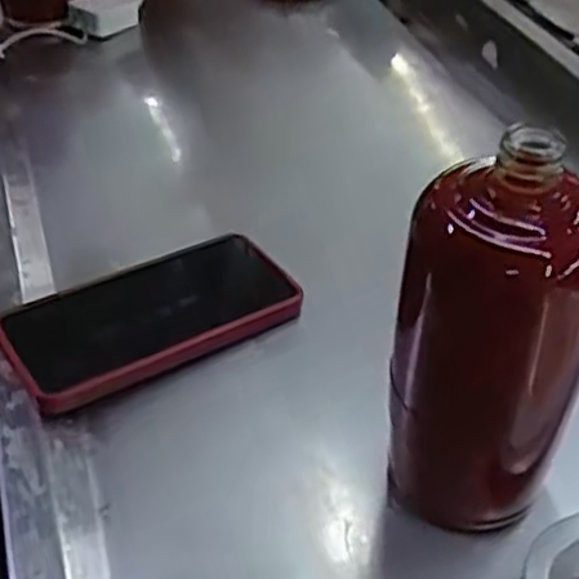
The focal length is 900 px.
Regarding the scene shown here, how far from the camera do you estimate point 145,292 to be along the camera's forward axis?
540mm

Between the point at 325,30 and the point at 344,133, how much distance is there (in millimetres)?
170

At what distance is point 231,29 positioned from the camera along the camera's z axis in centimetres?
100.4

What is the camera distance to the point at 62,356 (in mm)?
524

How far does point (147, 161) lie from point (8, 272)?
51.2cm

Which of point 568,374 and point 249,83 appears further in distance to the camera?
point 249,83

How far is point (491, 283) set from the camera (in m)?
0.348

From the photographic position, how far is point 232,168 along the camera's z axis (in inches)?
46.80

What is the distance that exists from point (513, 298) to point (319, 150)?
87.7 centimetres

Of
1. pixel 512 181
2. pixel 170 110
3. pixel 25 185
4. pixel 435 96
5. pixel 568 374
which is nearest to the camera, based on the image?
pixel 512 181

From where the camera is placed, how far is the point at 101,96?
922 mm

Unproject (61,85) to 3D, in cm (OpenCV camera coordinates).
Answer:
(-22.4, -20.0, 87.9)

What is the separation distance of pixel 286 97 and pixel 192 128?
0.125 metres

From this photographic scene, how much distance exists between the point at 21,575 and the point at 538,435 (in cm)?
23.7

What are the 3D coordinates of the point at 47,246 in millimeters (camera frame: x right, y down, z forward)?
(-285, -50, 1058)

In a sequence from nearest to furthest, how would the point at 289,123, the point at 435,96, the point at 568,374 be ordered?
the point at 568,374 → the point at 435,96 → the point at 289,123

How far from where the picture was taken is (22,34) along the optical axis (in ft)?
2.632

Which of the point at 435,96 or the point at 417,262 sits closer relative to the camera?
the point at 417,262

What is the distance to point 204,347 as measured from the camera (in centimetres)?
51.0

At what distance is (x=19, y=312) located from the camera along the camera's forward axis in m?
0.513

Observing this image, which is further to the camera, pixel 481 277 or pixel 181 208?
pixel 181 208

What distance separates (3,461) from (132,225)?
0.676 meters

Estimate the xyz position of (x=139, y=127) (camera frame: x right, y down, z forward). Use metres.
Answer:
(-0.167, -0.182, 1.002)
